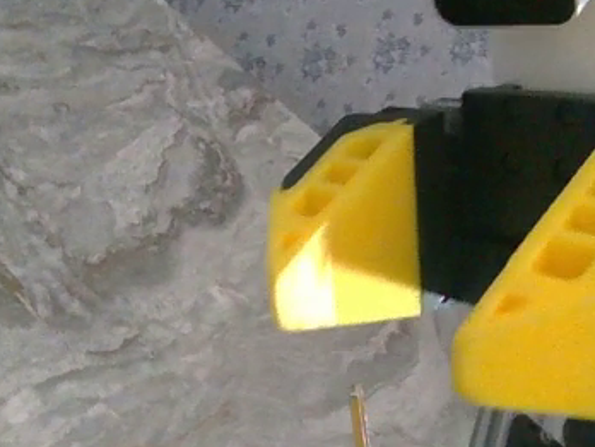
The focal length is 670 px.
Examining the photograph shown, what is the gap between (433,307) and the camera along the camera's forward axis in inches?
8.00

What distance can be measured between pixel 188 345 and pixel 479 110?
1.104ft

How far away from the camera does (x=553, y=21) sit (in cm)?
16.2

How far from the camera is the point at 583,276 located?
0.12 meters

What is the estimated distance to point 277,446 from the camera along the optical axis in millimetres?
457

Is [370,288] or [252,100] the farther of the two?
[252,100]

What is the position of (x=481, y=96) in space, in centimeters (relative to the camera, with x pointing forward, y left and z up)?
(18.5, -5.1, 3.5)

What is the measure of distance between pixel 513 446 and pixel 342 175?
486mm

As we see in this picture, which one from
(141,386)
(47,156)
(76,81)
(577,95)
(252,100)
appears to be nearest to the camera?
(577,95)

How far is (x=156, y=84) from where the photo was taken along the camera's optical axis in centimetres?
64.7

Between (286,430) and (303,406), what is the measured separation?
0.03 metres

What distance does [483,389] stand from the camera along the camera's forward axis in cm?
12.0

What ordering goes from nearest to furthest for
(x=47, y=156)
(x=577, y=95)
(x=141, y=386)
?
(x=577, y=95) < (x=141, y=386) < (x=47, y=156)

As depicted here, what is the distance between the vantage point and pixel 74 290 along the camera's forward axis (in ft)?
1.50

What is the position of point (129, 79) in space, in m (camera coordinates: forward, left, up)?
(0.629, 0.147, 0.126)

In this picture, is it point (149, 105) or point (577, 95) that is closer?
point (577, 95)

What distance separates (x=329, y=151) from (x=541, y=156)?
0.188 feet

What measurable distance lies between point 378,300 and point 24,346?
301mm

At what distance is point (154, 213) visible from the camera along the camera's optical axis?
539 millimetres

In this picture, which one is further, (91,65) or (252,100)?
(252,100)

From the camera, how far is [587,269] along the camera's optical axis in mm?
119

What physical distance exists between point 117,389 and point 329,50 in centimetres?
47.7

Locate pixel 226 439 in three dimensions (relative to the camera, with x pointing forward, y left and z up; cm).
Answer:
(44.0, 4.7, -14.3)
